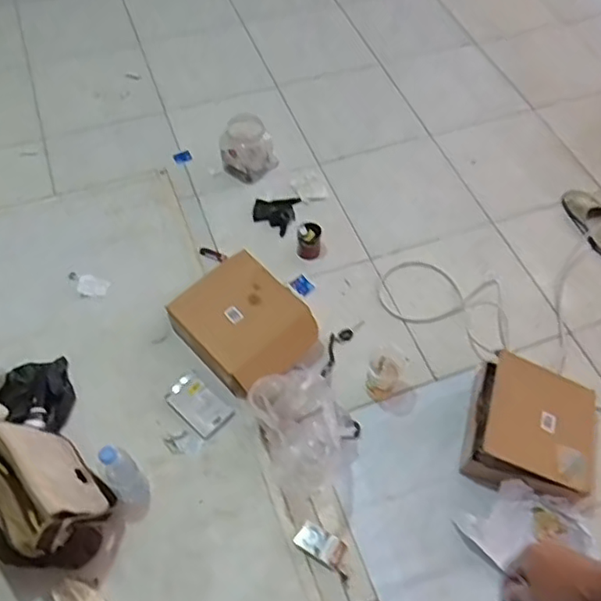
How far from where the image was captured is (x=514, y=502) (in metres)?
1.350

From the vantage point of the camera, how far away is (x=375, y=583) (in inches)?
48.53

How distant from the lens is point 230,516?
1.299 m

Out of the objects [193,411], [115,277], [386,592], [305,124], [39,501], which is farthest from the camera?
[305,124]

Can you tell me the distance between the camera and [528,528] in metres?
1.230

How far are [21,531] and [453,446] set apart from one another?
93.6 cm

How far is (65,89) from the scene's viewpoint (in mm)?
2009

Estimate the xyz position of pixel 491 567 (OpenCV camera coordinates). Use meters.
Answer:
(0.392, 0.548, 1.219)

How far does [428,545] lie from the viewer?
1.248 meters

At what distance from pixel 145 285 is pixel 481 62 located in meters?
1.336

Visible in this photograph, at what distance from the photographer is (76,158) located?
1878mm

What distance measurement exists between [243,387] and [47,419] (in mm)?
456

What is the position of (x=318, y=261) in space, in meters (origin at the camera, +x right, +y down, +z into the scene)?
(0.051, -0.108, 1.667)

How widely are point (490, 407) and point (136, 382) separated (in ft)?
2.751

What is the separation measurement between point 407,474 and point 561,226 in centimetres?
89.2

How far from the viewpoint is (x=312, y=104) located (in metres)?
2.018

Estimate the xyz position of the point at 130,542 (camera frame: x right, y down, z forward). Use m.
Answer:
(-0.362, 0.517, 1.268)

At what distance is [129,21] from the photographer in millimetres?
2199

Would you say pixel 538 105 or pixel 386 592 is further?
pixel 538 105

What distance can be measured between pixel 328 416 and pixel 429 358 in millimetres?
416

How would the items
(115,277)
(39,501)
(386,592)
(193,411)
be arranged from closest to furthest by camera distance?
(39,501) < (386,592) < (193,411) < (115,277)

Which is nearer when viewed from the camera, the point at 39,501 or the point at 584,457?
the point at 39,501

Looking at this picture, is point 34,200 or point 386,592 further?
point 34,200
